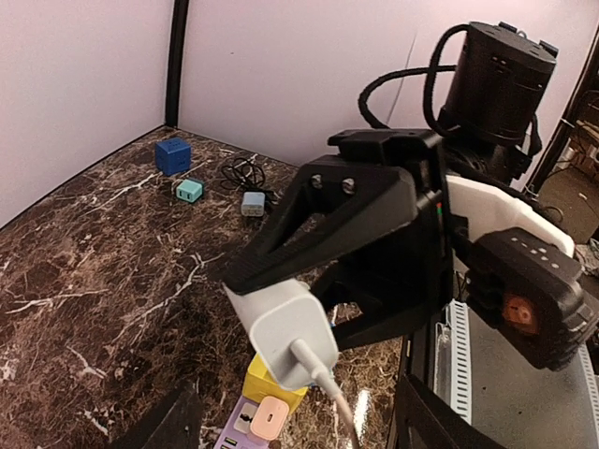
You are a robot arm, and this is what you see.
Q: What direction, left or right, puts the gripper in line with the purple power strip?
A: left
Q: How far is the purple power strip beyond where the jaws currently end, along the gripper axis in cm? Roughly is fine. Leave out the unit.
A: 10
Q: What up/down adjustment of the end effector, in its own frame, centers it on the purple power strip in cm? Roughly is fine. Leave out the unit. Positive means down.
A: +22
